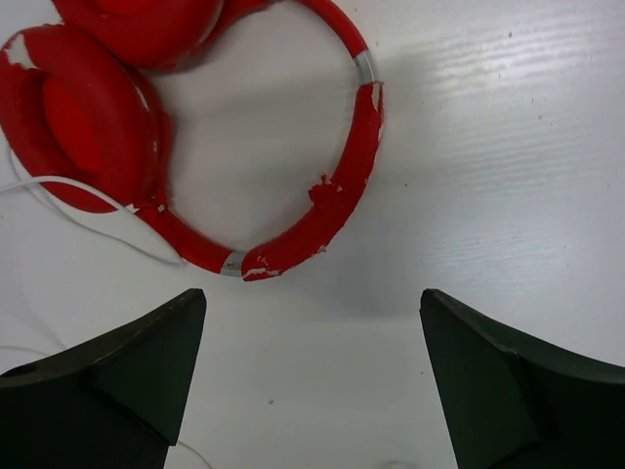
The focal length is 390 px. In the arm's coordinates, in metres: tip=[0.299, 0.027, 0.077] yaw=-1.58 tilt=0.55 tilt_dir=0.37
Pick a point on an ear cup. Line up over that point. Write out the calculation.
Ear cup: at (79, 121)
Where the gripper would land: (347, 224)
Offset right in the image ≈ -0.136 m
Offset up in the image ≈ 0.062 m
Image right, in the arm's axes = (cos(yaw), sin(yaw)) = (cos(-1.58), sin(-1.58)) = (-0.009, -1.000)
Image up, in the arm's axes = (-sin(yaw), cos(yaw)) = (1.000, -0.009)
Move = offset right · image right + offset up · image up = -0.136 · (-0.009, -1.000) + 0.062 · (1.000, -0.009) = (0.063, 0.135) m
Goal = tip + move = (0.299, 0.027) + (0.063, 0.135) = (0.362, 0.162) m
Distance to move = √(0.063² + 0.135²) = 0.149 m
Lined up before the move (within 0.02 m)? 0.149 ≥ 0.02, so no
